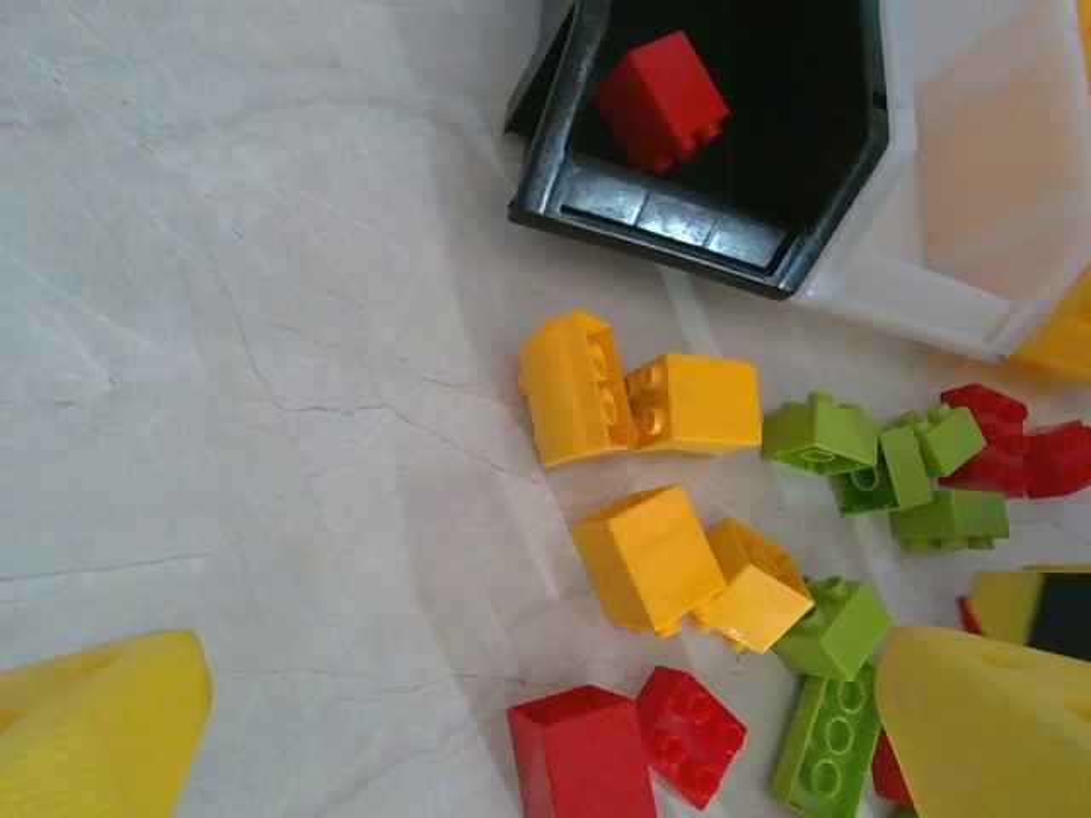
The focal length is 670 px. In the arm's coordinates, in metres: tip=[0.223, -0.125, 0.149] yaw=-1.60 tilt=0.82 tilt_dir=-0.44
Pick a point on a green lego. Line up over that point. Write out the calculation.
Green lego: at (824, 766)
Spot straight below the gripper: (373, 631)
Gap right in the picture ≈ 0.165 m
Gap up in the picture ≈ -0.050 m
Picture right, in the arm's axes = (cos(yaw), sin(yaw)) = (cos(-1.60), sin(-1.60)) = (-0.029, -1.000)
Picture up, in the arm's axes = (-sin(yaw), cos(yaw)) = (1.000, -0.029)
Move = gap right × picture right + gap up × picture up = 0.165 × (-0.029, -1.000) + (-0.050) × (1.000, -0.029) = (-0.055, -0.164) m
Goal = tip + move = (0.223, -0.125) + (-0.055, -0.164) = (0.168, -0.289) m
Length of the move = √((-0.055)² + (-0.164)²) = 0.173 m
Lined up before moving (within 0.02 m)? 0.173 ≥ 0.02, so no
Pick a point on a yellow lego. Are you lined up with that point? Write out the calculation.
Yellow lego: at (645, 553)
Spot straight below the gripper: (373, 631)
Gap right in the picture ≈ 0.079 m
Gap up in the picture ≈ 0.023 m
Picture right, in the arm's axes = (cos(yaw), sin(yaw)) = (cos(-1.60), sin(-1.60)) = (-0.029, -1.000)
Picture up, in the arm's axes = (-sin(yaw), cos(yaw)) = (1.000, -0.029)
Move = gap right × picture right + gap up × picture up = 0.079 × (-0.029, -1.000) + 0.023 × (1.000, -0.029) = (0.021, -0.080) m
Goal = tip + move = (0.223, -0.125) + (0.021, -0.080) = (0.244, -0.205) m
Length of the move = √(0.021² + (-0.080)²) = 0.083 m
Lined up (within 0.02 m)? 0.083 ≥ 0.02, so no
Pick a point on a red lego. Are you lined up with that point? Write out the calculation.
Red lego: at (660, 103)
Spot straight below the gripper: (373, 631)
Gap right in the picture ≈ 0.089 m
Gap up in the picture ≈ 0.193 m
Picture right, in the arm's axes = (cos(yaw), sin(yaw)) = (cos(-1.60), sin(-1.60)) = (-0.029, -1.000)
Picture up, in the arm's axes = (-sin(yaw), cos(yaw)) = (1.000, -0.029)
Move = gap right × picture right + gap up × picture up = 0.089 × (-0.029, -1.000) + 0.193 × (1.000, -0.029) = (0.190, -0.095) m
Goal = tip + move = (0.223, -0.125) + (0.190, -0.095) = (0.413, -0.220) m
Length of the move = √(0.190² + (-0.095)²) = 0.212 m
Lined up (within 0.02 m)? 0.212 ≥ 0.02, so no
